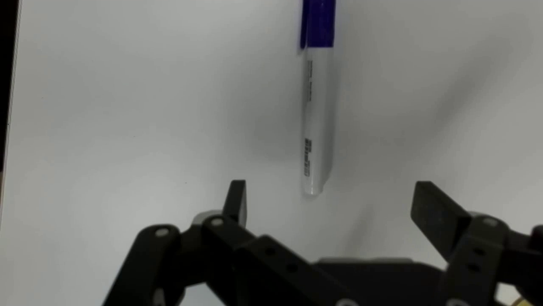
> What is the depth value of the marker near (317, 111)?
The depth is 19.3 cm.
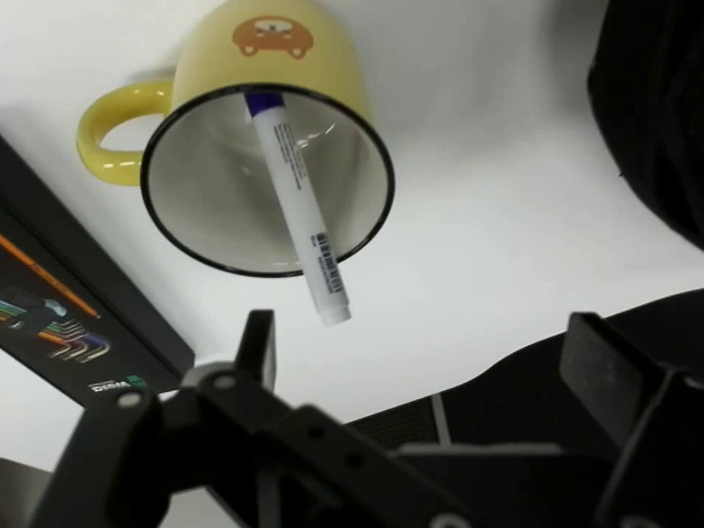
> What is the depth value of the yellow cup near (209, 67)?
The depth is 18.9 cm.
